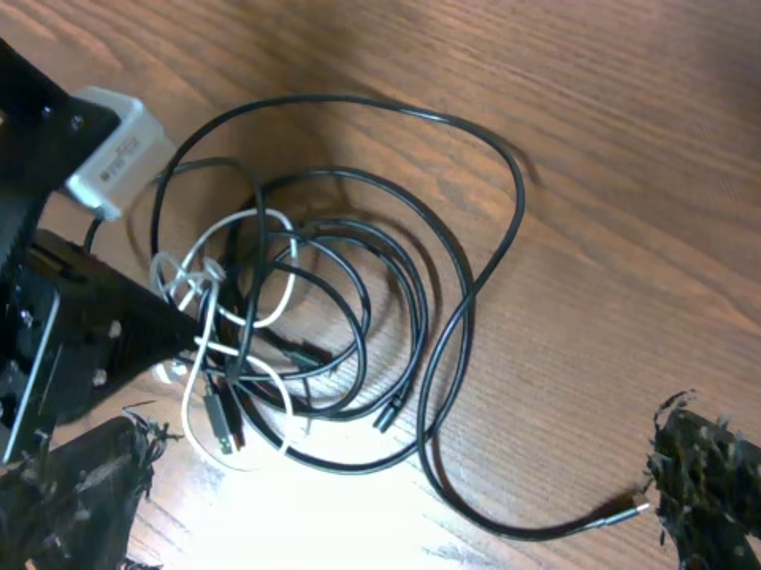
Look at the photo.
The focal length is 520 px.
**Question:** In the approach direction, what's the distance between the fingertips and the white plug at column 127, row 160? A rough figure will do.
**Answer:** About 5 in, forward only.

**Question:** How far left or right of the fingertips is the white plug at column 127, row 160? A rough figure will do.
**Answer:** Should be 4 in to the left.

